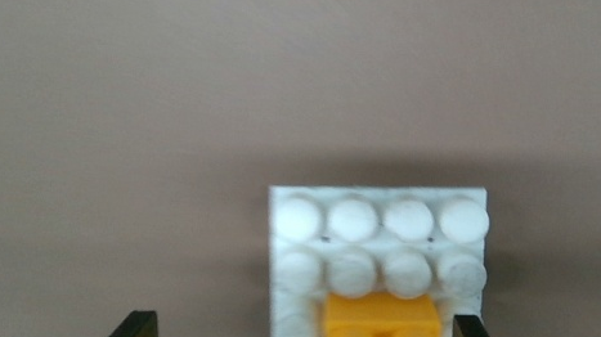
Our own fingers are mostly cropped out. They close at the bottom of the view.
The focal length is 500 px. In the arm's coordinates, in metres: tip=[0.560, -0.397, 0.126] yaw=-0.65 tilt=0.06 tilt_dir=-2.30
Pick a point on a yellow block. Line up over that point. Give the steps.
Yellow block: at (379, 332)
Where the gripper would land: (321, 216)
Error right in the image ~ 0.030 m
Error up in the image ~ -0.056 m
Image right, in the arm's axes = (cos(yaw), sin(yaw)) = (cos(-0.65), sin(-0.65)) = (0.796, -0.605)
Image up, in the arm's axes = (-sin(yaw), cos(yaw)) = (0.605, 0.796)
Move = error right * image right + error up * image up = 0.030 * (0.796, -0.605) + (-0.056) * (0.605, 0.796) = (-0.010, -0.063) m
Goal = tip + move = (0.560, -0.397) + (-0.010, -0.063) = (0.550, -0.460) m
Distance to move = sqrt((-0.010)**2 + (-0.063)**2) = 0.064 m
Lined up already (within 0.02 m)? 0.064 >= 0.02, so no
